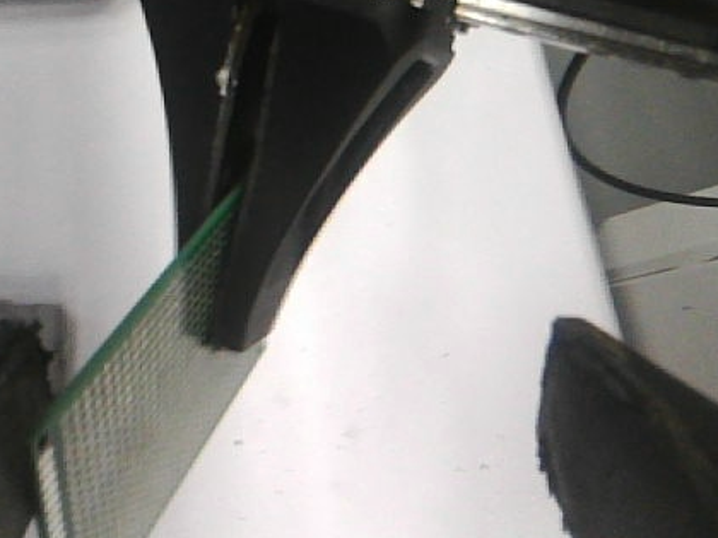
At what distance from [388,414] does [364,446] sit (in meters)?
0.015

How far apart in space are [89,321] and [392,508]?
0.133 m

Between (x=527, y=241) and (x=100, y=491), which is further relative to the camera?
(x=527, y=241)

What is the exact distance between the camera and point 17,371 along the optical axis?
97mm

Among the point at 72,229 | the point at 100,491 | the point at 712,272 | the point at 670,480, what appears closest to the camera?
the point at 670,480

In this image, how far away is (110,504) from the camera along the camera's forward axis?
0.435ft

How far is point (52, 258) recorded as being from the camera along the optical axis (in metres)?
0.328

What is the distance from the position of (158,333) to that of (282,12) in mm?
55

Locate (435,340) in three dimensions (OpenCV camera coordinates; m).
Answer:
(0.029, 0.028, 0.335)

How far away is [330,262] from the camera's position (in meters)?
0.339

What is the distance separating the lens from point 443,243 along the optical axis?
0.347 metres

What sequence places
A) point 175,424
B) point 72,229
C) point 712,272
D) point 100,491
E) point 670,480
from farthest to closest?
1. point 712,272
2. point 72,229
3. point 175,424
4. point 100,491
5. point 670,480

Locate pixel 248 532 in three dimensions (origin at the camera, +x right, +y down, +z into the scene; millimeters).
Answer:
(-40, 93, 309)

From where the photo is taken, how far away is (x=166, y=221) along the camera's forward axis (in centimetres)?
33.7

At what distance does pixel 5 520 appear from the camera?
0.097 metres

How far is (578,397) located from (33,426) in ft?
0.214

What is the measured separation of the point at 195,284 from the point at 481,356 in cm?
21.1

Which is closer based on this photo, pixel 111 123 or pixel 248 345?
pixel 248 345

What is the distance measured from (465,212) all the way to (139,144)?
5.51 inches

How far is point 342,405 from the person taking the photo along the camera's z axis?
1.064 ft

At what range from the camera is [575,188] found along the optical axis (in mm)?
361

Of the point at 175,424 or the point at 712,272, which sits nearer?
the point at 175,424

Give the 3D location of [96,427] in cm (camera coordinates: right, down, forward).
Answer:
(-3.7, 2.2, 11.8)
